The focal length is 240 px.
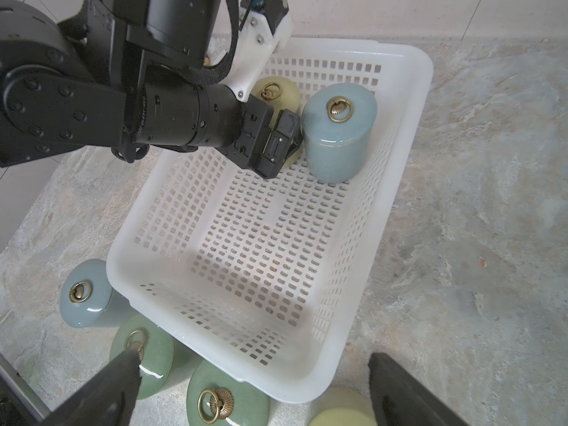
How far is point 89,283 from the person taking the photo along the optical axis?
263 millimetres

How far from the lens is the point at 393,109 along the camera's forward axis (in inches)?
12.22

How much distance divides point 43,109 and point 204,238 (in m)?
0.264

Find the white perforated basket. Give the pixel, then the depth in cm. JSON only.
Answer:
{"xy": [416, 110], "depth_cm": 25.5}

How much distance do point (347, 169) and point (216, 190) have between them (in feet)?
0.640

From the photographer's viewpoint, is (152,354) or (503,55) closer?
(152,354)

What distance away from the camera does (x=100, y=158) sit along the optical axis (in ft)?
1.591

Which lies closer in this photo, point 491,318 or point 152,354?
point 152,354

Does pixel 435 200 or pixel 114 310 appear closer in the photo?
pixel 114 310

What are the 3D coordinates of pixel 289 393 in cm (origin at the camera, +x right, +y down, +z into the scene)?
(0.4, 13.2, 18.3)

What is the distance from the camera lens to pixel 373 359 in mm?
95

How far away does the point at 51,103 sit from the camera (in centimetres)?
11.6

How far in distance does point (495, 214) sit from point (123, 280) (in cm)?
43.4

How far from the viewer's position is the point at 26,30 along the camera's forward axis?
0.105 meters

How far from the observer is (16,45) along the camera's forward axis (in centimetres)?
9.9

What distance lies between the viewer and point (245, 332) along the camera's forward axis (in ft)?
0.825

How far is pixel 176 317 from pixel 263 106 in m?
0.212

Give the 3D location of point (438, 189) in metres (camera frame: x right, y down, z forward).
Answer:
(0.194, -0.027, 0.336)
